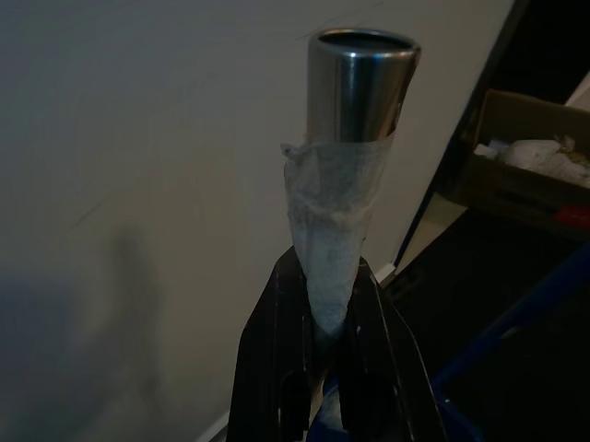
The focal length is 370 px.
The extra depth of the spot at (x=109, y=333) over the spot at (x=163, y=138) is 67 millimetres.
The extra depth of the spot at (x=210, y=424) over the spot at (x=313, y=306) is 519 millimetres.
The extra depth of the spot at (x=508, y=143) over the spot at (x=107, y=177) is 784 millimetres.
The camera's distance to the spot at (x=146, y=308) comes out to 280 millimetres.
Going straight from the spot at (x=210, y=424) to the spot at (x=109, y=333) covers 403 millimetres.
